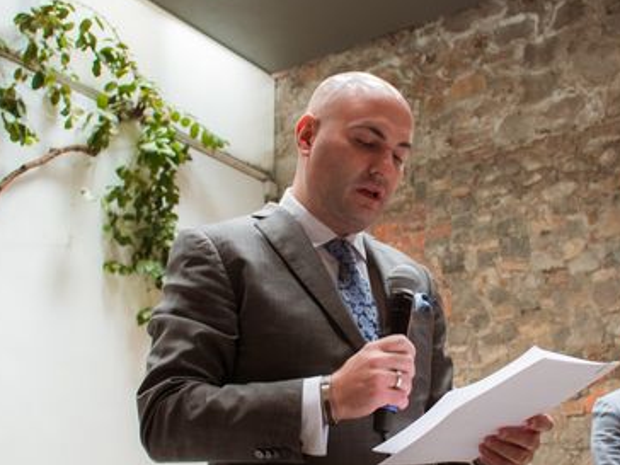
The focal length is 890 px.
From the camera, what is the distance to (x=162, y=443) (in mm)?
1191

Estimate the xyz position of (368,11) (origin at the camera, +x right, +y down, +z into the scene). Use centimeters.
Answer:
(38, -140, 569)

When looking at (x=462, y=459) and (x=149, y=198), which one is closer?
(x=462, y=459)

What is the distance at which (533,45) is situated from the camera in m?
5.37

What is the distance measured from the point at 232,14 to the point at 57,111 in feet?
4.66

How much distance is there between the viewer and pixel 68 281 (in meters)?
4.64

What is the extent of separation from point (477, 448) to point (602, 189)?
3.86 meters

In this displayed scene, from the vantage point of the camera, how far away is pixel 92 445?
179 inches

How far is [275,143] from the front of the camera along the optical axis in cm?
640

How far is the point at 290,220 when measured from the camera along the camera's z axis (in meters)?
1.42

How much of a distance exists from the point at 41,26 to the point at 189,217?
1.42 metres

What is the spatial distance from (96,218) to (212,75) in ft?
5.06

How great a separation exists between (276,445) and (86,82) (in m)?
4.28

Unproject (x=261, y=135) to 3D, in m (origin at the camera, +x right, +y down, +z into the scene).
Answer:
(-0.34, -0.68, 6.30)

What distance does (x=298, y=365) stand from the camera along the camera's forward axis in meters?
1.27

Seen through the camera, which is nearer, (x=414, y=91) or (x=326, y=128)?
(x=326, y=128)

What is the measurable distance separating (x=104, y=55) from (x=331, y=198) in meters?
3.76

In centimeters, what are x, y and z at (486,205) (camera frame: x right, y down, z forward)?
(106, -16, 529)

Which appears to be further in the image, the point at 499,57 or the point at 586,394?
the point at 499,57

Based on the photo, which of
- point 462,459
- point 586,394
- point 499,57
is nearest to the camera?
point 462,459

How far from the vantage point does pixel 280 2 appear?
18.2 ft

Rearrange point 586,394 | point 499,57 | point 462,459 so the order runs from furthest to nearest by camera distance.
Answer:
point 499,57 > point 586,394 > point 462,459

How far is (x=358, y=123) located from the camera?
144cm
